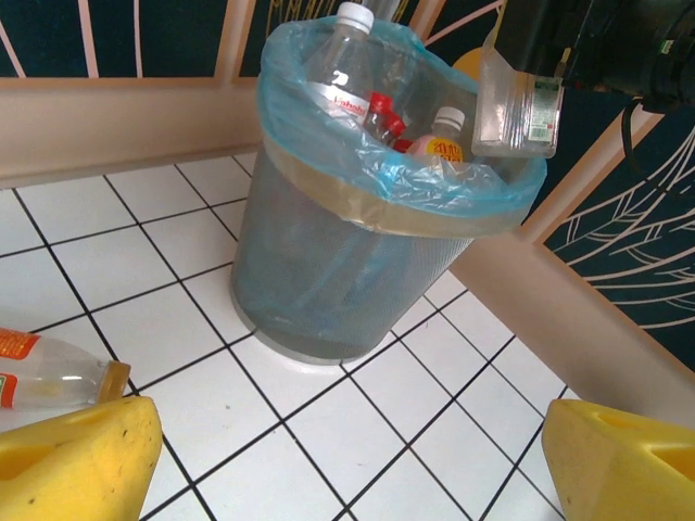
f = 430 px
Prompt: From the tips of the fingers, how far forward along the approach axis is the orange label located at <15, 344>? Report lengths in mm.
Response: 196 millimetres.

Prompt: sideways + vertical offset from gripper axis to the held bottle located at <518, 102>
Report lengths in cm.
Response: 12.8 centimetres right and 3.7 centimetres up.

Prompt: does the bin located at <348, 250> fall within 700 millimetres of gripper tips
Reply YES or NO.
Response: YES.

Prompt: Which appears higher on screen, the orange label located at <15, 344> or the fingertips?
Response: In the frame, the orange label located at <15, 344> appears higher than the fingertips.

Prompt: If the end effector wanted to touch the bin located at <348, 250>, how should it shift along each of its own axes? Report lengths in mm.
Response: 1 millimetre left, 77 millimetres down and 257 millimetres forward.

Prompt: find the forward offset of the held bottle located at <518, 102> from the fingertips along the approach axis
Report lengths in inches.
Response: 10.9 inches.

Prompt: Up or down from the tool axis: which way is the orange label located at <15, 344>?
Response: Down.

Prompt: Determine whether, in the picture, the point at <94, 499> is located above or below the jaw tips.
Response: The point at <94, 499> appears below the jaw tips in the picture.

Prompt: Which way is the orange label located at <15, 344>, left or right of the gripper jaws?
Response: Left.

